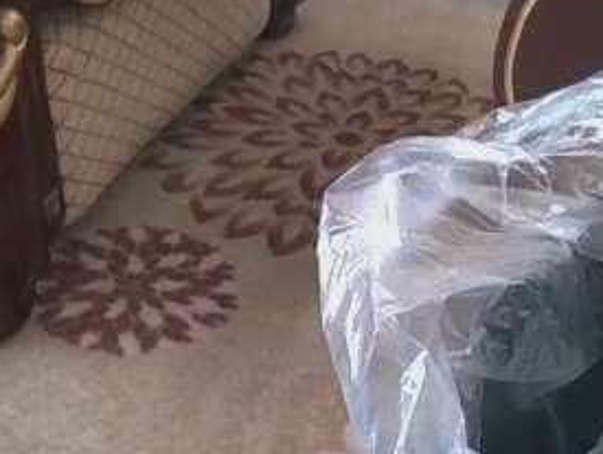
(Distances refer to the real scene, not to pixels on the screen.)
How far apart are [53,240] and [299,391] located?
30.1cm

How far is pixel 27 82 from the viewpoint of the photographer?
31.05 inches

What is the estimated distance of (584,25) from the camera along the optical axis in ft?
2.22

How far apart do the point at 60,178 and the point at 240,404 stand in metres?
0.30

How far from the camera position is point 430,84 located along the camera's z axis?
142.4cm

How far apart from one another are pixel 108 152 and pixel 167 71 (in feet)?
0.52

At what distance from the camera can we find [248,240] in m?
1.04

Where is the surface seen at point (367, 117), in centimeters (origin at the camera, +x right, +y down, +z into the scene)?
(10.1, -16.2, 131.5)

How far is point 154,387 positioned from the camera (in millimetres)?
841

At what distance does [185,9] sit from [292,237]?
309 mm

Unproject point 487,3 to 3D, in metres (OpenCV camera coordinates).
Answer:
(0.373, -0.443, 1.743)

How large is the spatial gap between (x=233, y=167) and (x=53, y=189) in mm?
321

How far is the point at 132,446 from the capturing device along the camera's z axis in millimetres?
780

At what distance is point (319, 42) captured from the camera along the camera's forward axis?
1521 millimetres

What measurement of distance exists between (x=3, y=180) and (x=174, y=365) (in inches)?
9.25

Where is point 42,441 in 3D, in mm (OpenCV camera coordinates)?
(-229, 192, 780)

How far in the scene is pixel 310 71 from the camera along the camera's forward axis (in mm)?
1431

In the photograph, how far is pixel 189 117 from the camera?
1.27m
